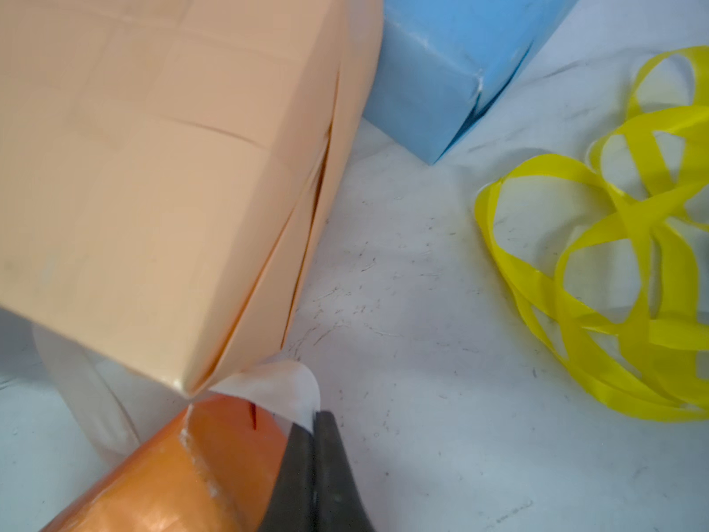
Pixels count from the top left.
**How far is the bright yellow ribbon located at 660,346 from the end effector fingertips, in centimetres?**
21.2

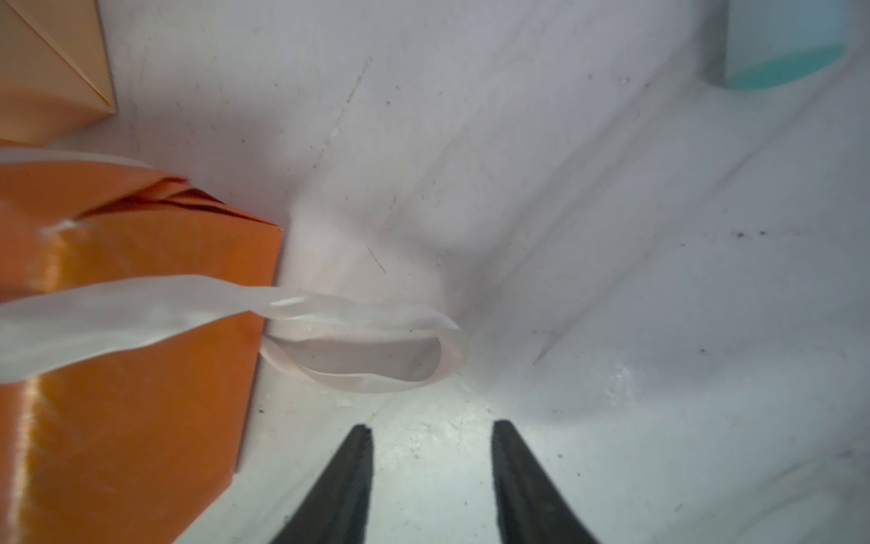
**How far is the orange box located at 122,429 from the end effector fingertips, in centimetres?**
10.5

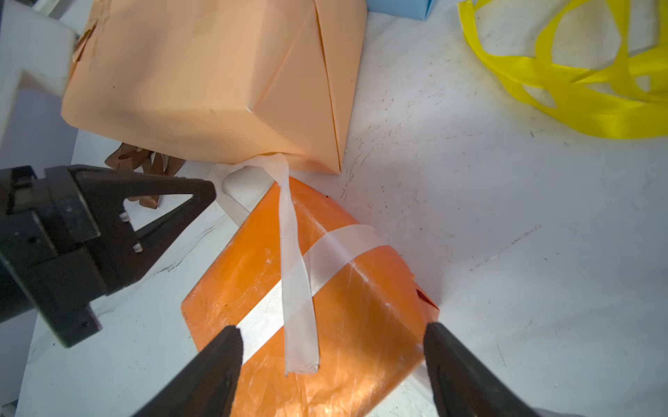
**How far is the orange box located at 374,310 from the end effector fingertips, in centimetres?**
3.3

